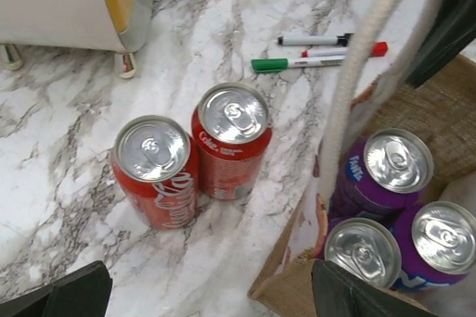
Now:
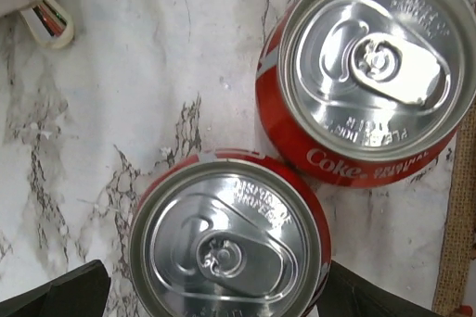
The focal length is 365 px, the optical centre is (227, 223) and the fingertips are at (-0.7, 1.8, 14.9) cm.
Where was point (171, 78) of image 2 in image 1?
[170, 115]
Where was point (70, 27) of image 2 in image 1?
[134, 71]
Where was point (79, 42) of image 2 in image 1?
[134, 80]
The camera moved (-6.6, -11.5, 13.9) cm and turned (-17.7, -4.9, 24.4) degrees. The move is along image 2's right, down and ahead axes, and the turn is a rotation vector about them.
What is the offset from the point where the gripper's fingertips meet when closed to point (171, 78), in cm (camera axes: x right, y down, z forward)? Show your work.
Same point in image 1: (170, 115)
Lens distortion: small
Corrected for the turn = (170, 115) rotated by (17.7, 4.9, -24.4) degrees = (125, 15)
Disparity in y = 15 - 78 = -63 px
Pixels from centre = 15 - 223 = -208 px
Depth = (focal length × move down - pixels from centre × move ahead) / disparity = (365 × (-11.5) - (-208) × 13.9) / (-63) = (-4197.5 - (-2891.2)) / (-63) = -1306.3 / (-63) = 20.7 cm
Right of the camera = (x - centre x) × depth / focal length = (171 - 227) × 20.7 / 365 = -3.2 cm
Down from the camera = (y - centre y) × depth / focal length = (78 - 223) × 20.7 / 365 = -8.2 cm
From the fingertips = (right, down, depth) - fingertips = (-3.2, -8.2, 20.7) - (-0.7, 1.8, 14.9) = (-2.5, -10.0, 5.8) cm
Between the fingers? no
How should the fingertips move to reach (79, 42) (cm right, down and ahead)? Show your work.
Same point in image 1: (134, 80)
Lens distortion: small
Corrected for the turn = (134, 80) rotated by (17.7, 4.9, -24.4) degrees = (70, -6)
Disparity in y = -6 - 42 = -48 px
Pixels from centre = -6 - 223 = -229 px
Depth = (focal length × move down - pixels from centre × move ahead) / disparity = (365 × (-11.5) - (-229) × 13.9) / (-48) = (-4197.5 - (-3183.1)) / (-48) = -1014.4 / (-48) = 21.1 cm
Right of the camera ≈ -8.7 cm
Down from the camera ≈ -10.6 cm
From the fingertips = (right, down, depth) - fingertips = (-8.7, -10.6, 21.1) - (-0.7, 1.8, 14.9) = (-8.0, -12.4, 6.2) cm
Between the fingers? no
